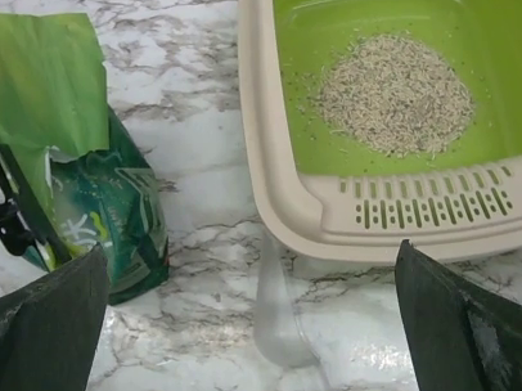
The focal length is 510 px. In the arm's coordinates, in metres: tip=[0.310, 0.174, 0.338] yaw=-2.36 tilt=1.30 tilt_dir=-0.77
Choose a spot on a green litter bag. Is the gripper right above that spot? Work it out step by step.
Green litter bag: at (80, 188)
Where the gripper would land: (295, 371)
Error right in the picture: about -0.155 m
Error up in the picture: about 0.122 m
Picture right, in the arm's axes = (cos(yaw), sin(yaw)) = (cos(-2.36), sin(-2.36)) = (-0.710, -0.704)
Picture up, in the arm's axes = (-sin(yaw), cos(yaw)) = (0.704, -0.710)
Move = error right * picture right + error up * picture up = -0.155 * (-0.710, -0.704) + 0.122 * (0.704, -0.710) = (0.196, 0.023) m
Goal = tip + move = (0.310, 0.174) + (0.196, 0.023) = (0.506, 0.197) m
Length of the move = sqrt(0.196^2 + 0.023^2) = 0.197 m
Lined up (within 0.02 m)? 0.197 >= 0.02, so no
